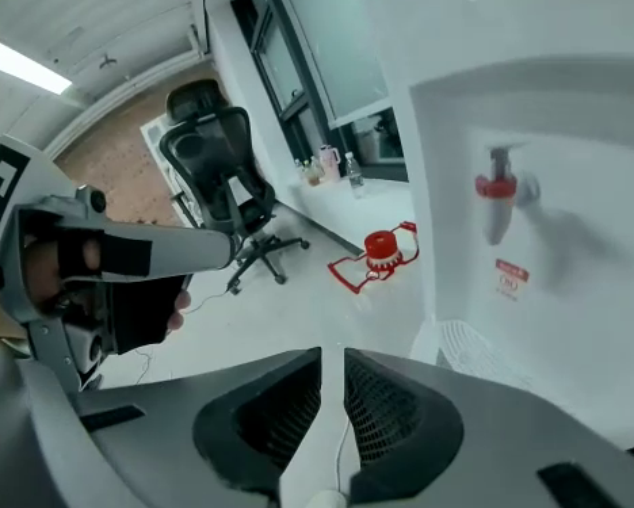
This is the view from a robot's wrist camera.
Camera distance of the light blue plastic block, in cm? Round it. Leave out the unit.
Not in this picture
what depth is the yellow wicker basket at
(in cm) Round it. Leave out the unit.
Yellow wicker basket not found
From the viewpoint of this shot, is pixel (374, 141) under 70 cm away? (Y/N)
N
Would you say the red tap lies more than 5 cm from where the camera is? (Y/N)
Y
